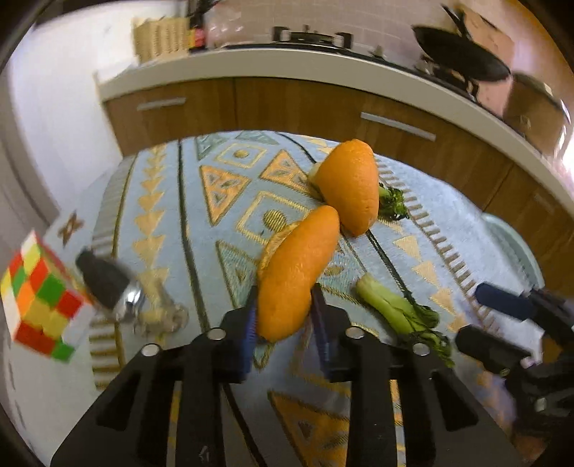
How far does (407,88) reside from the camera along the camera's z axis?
247 mm

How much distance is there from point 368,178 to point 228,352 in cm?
13.5

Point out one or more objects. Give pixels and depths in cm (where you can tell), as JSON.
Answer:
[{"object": "colourful puzzle cube", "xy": [39, 305]}, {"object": "dark green leafy scrap", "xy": [392, 203], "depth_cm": 16.4}]

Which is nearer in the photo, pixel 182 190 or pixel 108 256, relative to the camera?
pixel 108 256

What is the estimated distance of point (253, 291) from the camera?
111 millimetres

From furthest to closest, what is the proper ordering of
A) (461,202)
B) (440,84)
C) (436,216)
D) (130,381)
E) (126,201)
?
1. (440,84)
2. (461,202)
3. (436,216)
4. (126,201)
5. (130,381)

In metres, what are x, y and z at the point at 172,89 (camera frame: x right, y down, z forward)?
(-0.231, -0.297, 0.325)

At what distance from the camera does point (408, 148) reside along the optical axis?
33.9 cm

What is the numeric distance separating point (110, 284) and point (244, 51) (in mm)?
365

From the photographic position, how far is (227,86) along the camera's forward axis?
1.042 ft

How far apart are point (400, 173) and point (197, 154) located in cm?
22.9

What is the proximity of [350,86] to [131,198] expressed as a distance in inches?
13.12

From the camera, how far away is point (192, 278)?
0.129 meters

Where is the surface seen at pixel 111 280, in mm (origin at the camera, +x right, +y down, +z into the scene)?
(-111, 27, 105)

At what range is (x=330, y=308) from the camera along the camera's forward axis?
0.318 ft

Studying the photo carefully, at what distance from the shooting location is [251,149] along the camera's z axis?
0.731 feet

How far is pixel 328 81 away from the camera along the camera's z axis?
27.7 centimetres

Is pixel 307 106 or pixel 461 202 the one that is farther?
pixel 307 106
